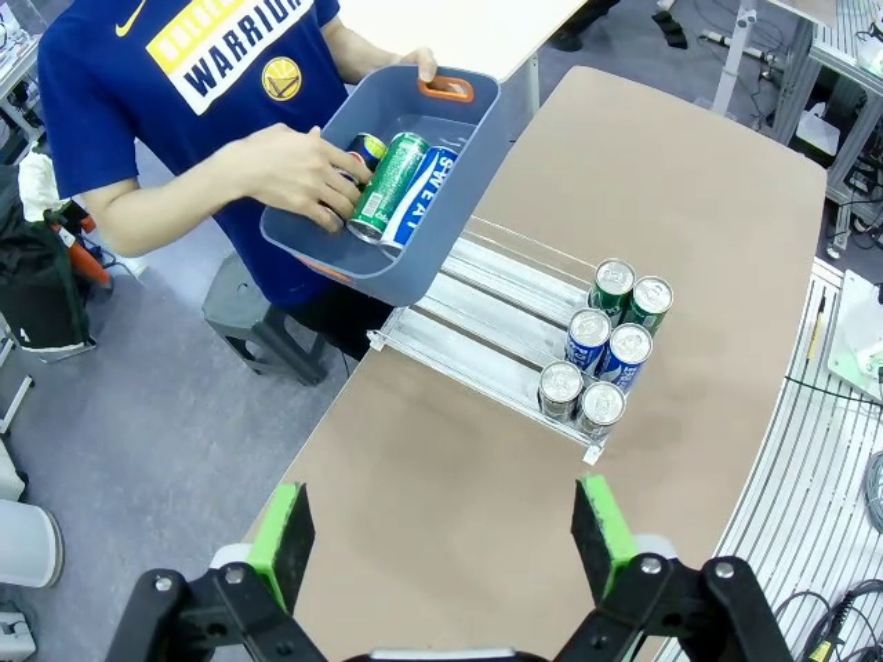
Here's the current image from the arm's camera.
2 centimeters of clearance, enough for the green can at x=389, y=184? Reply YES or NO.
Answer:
NO
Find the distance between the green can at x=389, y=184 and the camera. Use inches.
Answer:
20.9
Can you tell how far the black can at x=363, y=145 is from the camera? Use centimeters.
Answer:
56.4
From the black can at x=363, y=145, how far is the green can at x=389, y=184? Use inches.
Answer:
3.1
